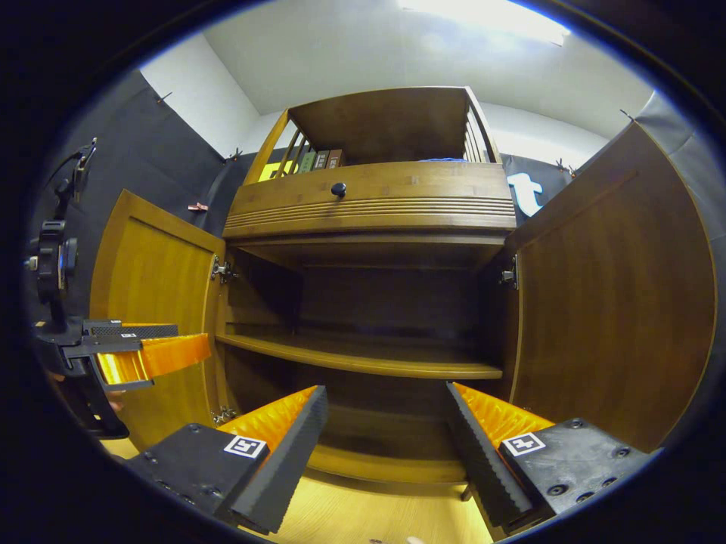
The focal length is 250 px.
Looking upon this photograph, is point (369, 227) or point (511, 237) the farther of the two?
point (369, 227)

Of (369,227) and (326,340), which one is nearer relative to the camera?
(369,227)

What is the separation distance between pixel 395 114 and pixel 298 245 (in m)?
0.57

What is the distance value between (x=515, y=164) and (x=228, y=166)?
1.55 metres

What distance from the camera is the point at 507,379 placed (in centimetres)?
26.0

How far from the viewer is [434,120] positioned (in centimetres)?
60.0

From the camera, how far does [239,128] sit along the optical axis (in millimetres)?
1523

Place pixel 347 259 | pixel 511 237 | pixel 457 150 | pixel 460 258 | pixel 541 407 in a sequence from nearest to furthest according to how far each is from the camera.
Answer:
1. pixel 541 407
2. pixel 511 237
3. pixel 460 258
4. pixel 347 259
5. pixel 457 150

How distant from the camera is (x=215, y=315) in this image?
1.403ft

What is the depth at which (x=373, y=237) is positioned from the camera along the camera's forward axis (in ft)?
1.26

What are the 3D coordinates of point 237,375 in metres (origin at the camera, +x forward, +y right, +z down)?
(0.461, -0.298, 0.266)

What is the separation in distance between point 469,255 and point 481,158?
300 mm

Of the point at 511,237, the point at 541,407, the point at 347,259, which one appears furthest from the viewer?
the point at 347,259

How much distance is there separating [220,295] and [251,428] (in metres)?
0.44

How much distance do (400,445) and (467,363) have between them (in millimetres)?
324

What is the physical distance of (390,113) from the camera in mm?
604

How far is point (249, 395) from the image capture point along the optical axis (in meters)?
0.48

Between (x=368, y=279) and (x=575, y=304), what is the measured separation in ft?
1.83

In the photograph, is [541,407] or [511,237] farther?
[511,237]

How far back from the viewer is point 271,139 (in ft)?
1.89

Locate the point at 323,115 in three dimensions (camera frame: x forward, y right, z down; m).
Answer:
(0.639, -0.144, -0.584)

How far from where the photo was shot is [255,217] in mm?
453

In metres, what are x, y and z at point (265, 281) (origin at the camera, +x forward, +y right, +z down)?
(0.587, -0.253, 0.026)
